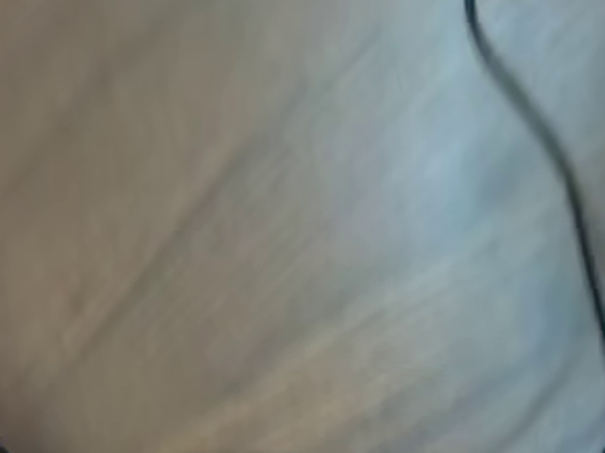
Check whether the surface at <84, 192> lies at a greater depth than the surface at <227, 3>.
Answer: yes
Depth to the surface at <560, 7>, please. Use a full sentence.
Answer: Looking through the camera, the surface at <560, 7> is about 13.0 in away.
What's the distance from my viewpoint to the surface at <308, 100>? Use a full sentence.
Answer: In camera coordinates, the surface at <308, 100> has a depth of 15.1 in.
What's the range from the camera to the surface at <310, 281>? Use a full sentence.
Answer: The distance between the lens and the surface at <310, 281> is 15.9 in.
